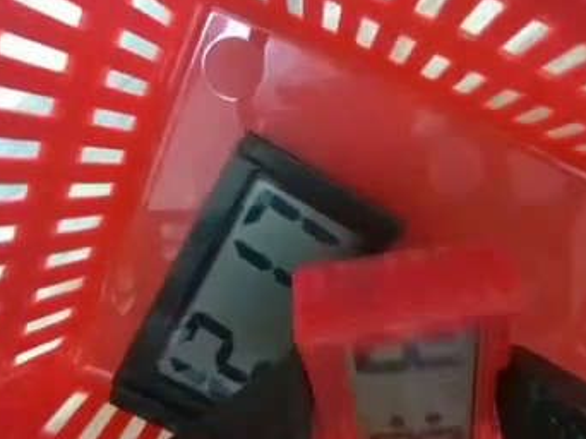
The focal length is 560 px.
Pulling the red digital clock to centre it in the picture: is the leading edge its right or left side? left
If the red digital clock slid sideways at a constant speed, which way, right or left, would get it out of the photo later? left
